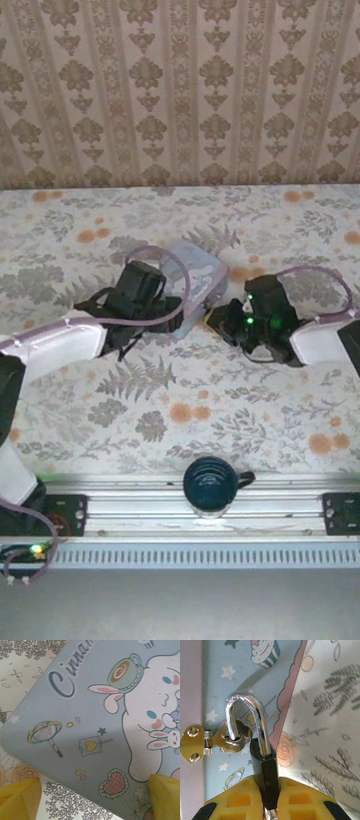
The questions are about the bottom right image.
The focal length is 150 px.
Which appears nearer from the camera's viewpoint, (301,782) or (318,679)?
(318,679)

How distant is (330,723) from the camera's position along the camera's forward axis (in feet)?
0.274

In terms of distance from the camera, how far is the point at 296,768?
110mm

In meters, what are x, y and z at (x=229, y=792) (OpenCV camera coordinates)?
(-0.020, 0.031, 0.073)

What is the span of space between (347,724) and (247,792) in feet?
0.202

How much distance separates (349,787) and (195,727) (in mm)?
88

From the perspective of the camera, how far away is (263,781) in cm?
7.4

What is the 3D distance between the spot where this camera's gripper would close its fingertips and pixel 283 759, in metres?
0.031

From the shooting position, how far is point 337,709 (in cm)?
7.9

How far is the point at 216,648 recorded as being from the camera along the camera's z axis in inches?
2.51

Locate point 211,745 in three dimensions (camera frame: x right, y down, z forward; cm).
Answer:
(-3.3, 0.9, 8.2)

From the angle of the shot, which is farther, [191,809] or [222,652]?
[191,809]

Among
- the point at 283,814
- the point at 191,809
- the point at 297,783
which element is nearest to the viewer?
the point at 283,814

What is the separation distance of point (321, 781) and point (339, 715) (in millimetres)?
44

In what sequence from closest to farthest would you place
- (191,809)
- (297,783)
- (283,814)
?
(283,814), (297,783), (191,809)

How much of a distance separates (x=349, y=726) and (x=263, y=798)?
5.9 centimetres

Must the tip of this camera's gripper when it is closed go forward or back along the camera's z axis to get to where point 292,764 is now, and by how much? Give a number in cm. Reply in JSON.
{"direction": "forward", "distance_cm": 1.9}

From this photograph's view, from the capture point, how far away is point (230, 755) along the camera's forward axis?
0.096 m

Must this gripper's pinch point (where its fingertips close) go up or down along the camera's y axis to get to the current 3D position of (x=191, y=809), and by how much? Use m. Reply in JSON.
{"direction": "down", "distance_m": 0.022}

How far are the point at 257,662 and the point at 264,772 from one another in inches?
2.18

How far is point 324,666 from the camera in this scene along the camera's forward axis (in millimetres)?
81

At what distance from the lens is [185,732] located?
0.072 metres

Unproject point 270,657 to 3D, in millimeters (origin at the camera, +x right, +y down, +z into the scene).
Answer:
(0, -38, 77)

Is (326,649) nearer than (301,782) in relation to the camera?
Yes

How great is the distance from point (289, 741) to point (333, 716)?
0.039 meters

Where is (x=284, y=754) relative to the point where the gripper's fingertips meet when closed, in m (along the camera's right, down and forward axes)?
(0.012, -0.016, 0.025)

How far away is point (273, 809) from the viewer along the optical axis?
3.09 inches
